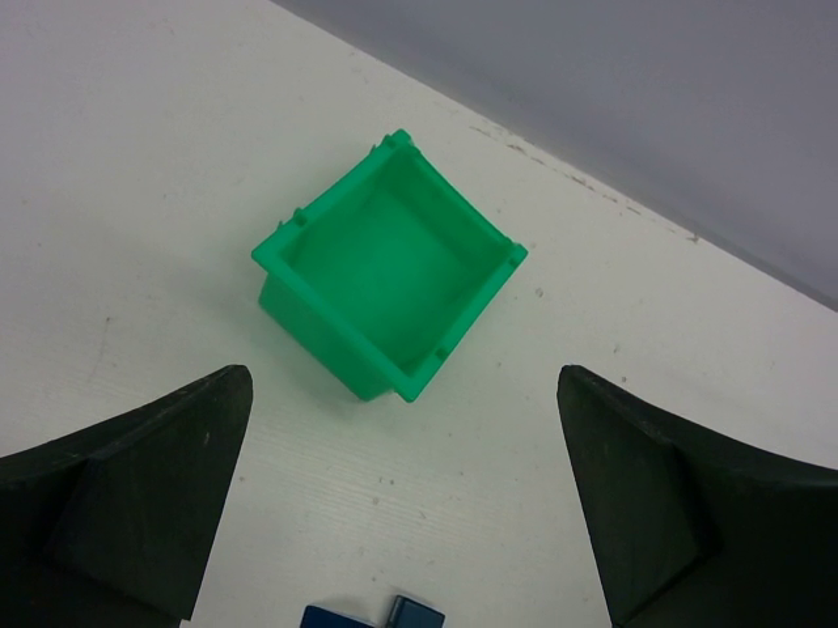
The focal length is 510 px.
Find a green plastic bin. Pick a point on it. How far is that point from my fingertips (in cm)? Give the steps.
Where the fingertips would meet: pixel (399, 402), depth ≈ 14.8 cm
Green plastic bin: pixel (388, 267), depth ≈ 39.8 cm
Ahead = object depth - fingertip depth = 39.8 - 14.8 = 25.0 cm
Right of the fingertips ≈ -2.2 cm
Down from the fingertips ≈ -6.4 cm
Straight-line distance = sqrt(ahead^2 + right^2 + down^2) = sqrt(25.0^2 + (-2.2)^2 + (-6.4)^2) = 25.9 cm
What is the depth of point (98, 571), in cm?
8.1
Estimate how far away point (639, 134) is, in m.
0.52
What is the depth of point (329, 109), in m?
0.43
